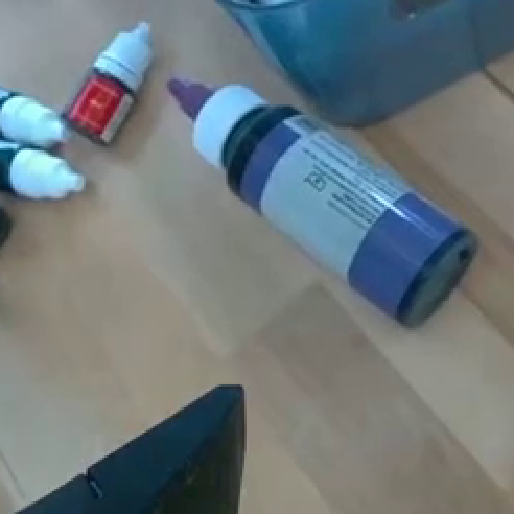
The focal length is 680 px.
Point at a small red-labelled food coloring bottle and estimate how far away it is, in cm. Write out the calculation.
Position in the image: (95, 113)
Endpoints: (84, 135), (145, 23)
Size in the image = sqrt((145 - 84)^2 + (135 - 23)^2) = 128 px
Actual size: about 5.0 cm
Distance = focal length * actual size / size in the image = 680 * 5.0 / 128 = 26.6 cm
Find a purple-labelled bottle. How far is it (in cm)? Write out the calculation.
Position in the image: (337, 201)
Endpoints: (278, 229), (344, 143)
Size in the image = sqrt((344 - 278)^2 + (229 - 143)^2) = 108 px
Actual size: about 3.3 cm
Distance = focal length * actual size / size in the image = 680 * 3.3 / 108 = 20.8 cm
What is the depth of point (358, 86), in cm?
20.9
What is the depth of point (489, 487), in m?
0.204
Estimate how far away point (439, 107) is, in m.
0.232
